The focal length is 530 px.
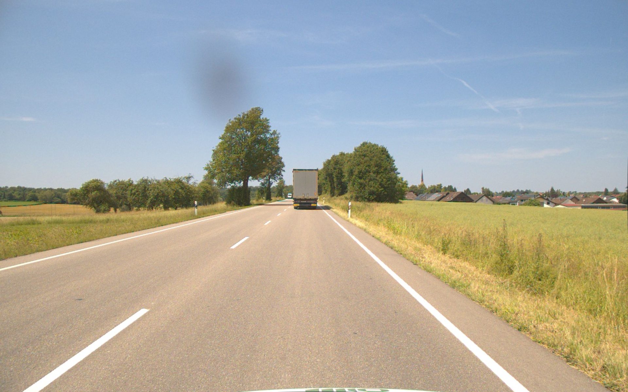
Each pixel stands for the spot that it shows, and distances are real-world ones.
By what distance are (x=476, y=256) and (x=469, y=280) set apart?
454cm

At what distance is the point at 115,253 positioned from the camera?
44.8 ft

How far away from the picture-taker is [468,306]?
745 cm

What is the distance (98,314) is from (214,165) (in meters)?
68.9

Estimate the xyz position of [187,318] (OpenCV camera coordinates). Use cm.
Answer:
(-162, 148, 652)

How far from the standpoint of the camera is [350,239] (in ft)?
60.4

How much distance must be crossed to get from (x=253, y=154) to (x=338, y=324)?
6801cm

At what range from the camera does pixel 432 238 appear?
19.8 metres

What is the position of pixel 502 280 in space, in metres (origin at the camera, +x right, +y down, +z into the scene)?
(3.91, 1.79, 11.27)

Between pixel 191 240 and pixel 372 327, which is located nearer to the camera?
pixel 372 327

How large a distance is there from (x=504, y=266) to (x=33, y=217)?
48.2 metres

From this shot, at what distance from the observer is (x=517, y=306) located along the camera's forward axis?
699 centimetres

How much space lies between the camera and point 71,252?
44.0 ft

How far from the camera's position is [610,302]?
7662 mm

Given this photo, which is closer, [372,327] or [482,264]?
[372,327]

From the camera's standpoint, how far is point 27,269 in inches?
415

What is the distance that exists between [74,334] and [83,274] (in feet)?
14.6

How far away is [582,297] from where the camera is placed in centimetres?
868

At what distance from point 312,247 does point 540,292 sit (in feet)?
22.6

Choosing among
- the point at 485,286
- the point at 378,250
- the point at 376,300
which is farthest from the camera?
the point at 378,250

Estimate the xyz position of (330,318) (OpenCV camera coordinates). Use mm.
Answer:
(140, 1494, 6547)

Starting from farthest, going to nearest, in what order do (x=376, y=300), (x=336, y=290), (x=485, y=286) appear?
(x=485, y=286), (x=336, y=290), (x=376, y=300)

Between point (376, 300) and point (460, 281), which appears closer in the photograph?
point (376, 300)
